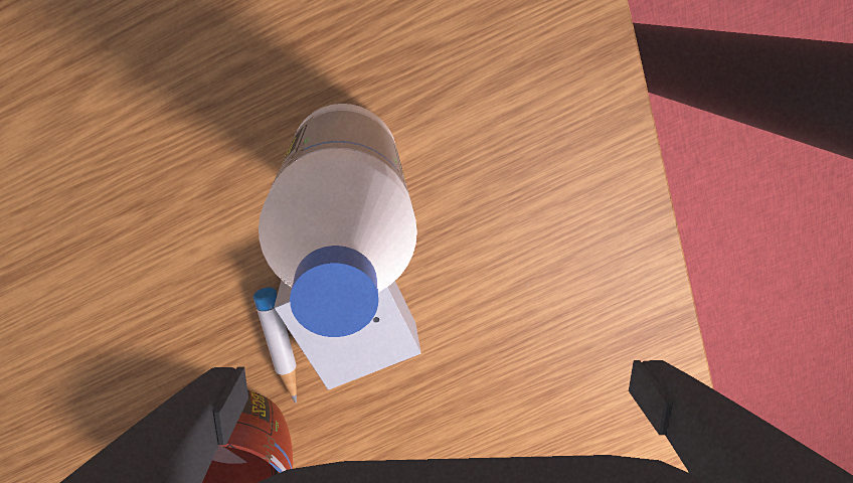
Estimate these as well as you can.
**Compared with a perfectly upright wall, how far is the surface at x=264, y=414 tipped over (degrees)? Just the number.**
11

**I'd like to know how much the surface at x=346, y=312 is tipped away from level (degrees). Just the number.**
0

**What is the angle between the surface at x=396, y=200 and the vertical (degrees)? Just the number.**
31

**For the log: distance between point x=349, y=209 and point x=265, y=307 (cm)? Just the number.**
18.8

